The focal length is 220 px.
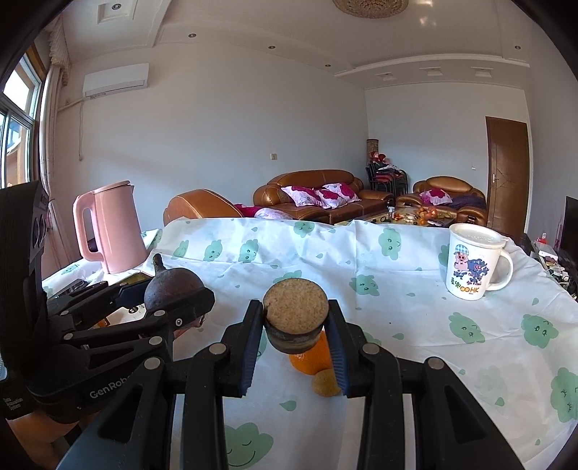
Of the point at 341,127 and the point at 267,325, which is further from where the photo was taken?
the point at 341,127

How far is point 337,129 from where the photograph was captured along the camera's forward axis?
3.621 m

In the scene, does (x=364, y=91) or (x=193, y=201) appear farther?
(x=364, y=91)

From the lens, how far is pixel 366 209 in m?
2.892

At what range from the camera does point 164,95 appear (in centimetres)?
179.9

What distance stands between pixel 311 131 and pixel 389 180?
1.641 meters

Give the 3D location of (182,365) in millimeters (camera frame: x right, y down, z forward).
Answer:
(-42, 45, 69)

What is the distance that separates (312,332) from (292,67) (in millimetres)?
3963

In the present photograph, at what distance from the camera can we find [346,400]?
151 mm

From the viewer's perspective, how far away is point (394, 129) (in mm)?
3724

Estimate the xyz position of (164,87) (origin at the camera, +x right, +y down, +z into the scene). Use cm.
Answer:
(-149.6, -189.4, 174.9)

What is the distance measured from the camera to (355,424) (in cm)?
12.8

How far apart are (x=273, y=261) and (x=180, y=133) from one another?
2.483m

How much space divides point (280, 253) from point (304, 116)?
3.428 meters

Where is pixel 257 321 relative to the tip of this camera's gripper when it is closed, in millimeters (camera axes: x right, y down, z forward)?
(-18, -1, -27)

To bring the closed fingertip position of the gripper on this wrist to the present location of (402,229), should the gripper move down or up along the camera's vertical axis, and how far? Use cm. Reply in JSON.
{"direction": "up", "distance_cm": 7.5}

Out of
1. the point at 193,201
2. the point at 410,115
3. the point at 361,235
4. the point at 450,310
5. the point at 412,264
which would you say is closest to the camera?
the point at 450,310

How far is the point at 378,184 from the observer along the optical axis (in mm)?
3837

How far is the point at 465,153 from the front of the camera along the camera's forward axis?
9.177 ft

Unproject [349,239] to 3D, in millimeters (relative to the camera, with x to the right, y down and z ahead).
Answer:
(109, -17, 409)

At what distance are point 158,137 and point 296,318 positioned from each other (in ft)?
8.837

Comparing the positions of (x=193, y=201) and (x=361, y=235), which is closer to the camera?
(x=361, y=235)

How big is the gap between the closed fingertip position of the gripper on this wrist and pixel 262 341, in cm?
12.8

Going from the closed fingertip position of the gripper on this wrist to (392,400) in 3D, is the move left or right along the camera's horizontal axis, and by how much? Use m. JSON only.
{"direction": "right", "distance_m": 0.028}

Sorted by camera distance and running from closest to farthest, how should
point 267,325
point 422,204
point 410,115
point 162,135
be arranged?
1. point 267,325
2. point 162,135
3. point 422,204
4. point 410,115

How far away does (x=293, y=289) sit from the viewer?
116 millimetres
